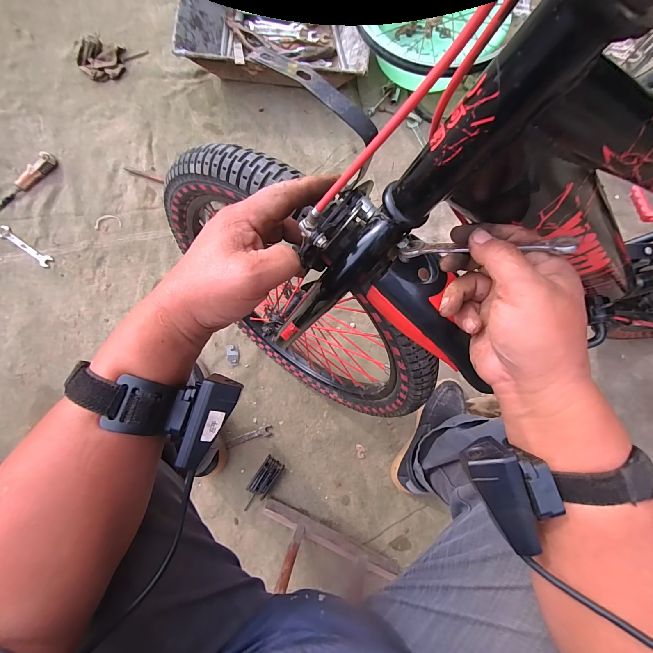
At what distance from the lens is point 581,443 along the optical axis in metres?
0.191

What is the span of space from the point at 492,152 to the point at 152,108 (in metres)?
0.947

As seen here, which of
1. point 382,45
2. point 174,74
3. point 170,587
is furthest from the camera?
point 174,74

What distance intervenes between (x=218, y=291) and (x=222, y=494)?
652mm

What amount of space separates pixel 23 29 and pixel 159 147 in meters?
0.442

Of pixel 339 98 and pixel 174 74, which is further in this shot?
pixel 174 74

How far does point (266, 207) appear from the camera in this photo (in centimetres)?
22.5

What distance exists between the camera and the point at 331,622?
28.2 centimetres

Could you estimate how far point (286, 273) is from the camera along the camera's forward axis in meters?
0.222

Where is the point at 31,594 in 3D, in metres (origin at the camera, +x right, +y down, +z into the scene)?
(-0.161, 0.146, 0.169)

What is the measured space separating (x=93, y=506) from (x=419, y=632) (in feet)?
1.062

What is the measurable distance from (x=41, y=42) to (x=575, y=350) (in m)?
1.271

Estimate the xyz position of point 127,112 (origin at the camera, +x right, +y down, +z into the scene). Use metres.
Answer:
(-0.505, -0.544, 0.788)

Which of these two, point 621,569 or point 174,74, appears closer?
point 621,569

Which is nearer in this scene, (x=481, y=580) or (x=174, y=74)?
(x=481, y=580)

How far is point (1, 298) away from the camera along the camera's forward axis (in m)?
0.711

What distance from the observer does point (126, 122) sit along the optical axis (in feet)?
2.581

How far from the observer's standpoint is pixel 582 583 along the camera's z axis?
19.9 cm

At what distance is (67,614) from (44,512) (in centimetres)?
6.4

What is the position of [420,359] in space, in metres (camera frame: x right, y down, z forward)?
(0.104, 0.037, 0.342)

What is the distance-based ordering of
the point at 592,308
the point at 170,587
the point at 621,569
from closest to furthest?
the point at 621,569 < the point at 170,587 < the point at 592,308

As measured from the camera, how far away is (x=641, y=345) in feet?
2.641

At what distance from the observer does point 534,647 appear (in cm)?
25.2
